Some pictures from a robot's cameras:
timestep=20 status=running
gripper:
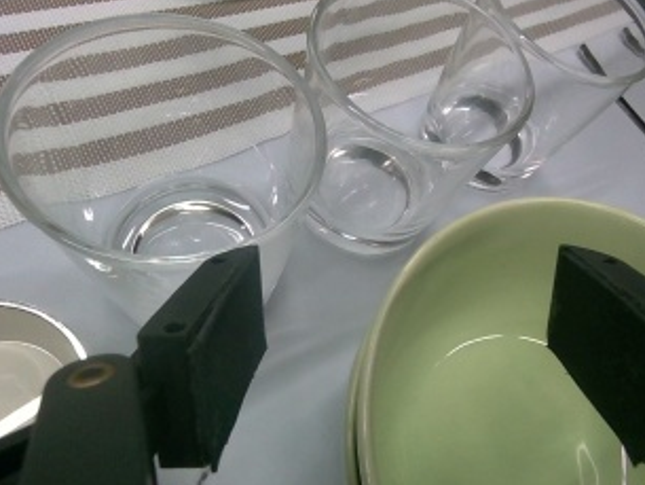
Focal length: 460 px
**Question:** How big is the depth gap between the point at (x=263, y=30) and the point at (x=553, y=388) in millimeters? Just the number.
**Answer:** 78

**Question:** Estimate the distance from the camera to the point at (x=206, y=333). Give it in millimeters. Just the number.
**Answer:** 68

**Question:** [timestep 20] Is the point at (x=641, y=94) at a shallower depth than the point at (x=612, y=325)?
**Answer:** No.

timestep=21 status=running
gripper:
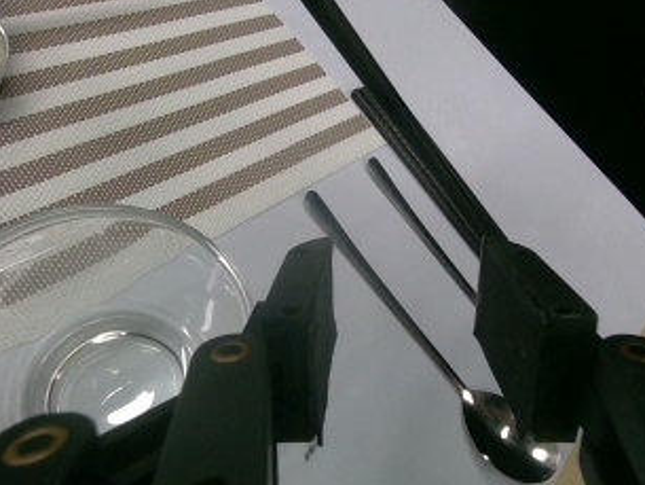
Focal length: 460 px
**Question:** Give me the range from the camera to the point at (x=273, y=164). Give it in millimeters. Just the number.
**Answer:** 256

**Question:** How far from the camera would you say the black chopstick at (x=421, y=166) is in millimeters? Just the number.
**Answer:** 291

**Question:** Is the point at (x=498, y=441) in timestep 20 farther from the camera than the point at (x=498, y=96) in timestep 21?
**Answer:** No.

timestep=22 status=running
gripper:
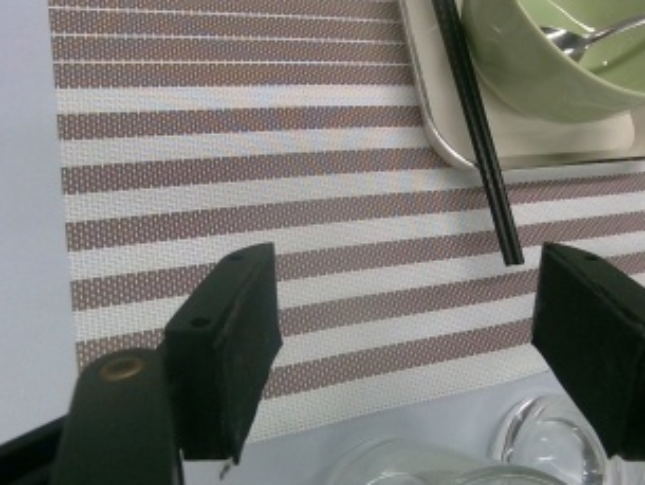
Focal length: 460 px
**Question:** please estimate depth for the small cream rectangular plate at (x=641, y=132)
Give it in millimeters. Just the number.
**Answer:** 248

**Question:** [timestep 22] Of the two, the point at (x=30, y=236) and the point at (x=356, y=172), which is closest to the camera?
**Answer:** point at (x=30, y=236)

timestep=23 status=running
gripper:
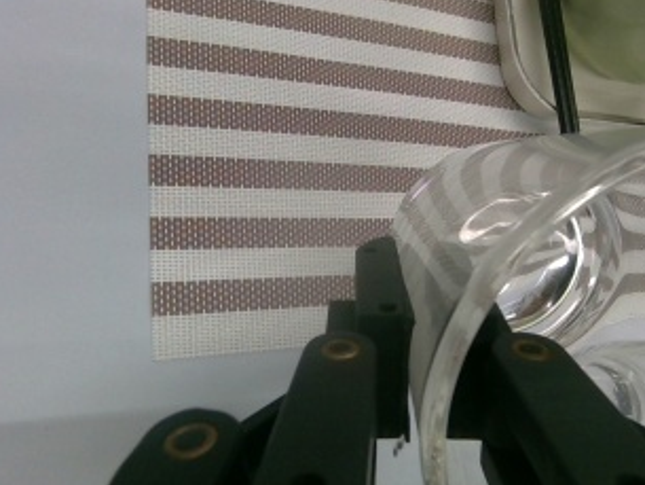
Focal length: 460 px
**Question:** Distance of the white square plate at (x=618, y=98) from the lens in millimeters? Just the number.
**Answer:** 238

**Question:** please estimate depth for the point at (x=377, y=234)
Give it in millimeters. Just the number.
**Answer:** 187

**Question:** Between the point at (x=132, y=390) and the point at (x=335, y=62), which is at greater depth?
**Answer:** point at (x=335, y=62)

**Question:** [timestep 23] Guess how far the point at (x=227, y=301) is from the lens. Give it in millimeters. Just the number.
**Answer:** 166

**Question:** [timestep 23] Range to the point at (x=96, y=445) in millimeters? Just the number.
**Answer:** 148

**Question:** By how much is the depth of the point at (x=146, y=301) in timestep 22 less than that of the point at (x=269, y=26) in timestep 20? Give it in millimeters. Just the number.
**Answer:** 68

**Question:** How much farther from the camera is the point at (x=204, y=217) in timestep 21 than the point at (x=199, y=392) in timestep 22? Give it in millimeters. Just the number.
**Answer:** 156

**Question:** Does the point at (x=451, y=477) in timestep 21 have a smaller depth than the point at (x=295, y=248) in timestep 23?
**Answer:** No.

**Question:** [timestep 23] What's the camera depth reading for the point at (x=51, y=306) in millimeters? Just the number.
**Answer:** 151

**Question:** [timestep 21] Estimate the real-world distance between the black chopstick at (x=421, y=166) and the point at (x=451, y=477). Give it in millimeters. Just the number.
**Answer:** 179

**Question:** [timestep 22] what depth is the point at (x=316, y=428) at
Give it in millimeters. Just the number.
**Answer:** 183

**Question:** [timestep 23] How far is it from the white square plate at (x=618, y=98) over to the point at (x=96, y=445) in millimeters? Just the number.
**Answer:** 287

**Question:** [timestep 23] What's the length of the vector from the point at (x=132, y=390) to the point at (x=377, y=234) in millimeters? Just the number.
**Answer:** 104

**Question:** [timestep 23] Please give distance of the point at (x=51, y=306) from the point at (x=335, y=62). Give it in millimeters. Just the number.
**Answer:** 139

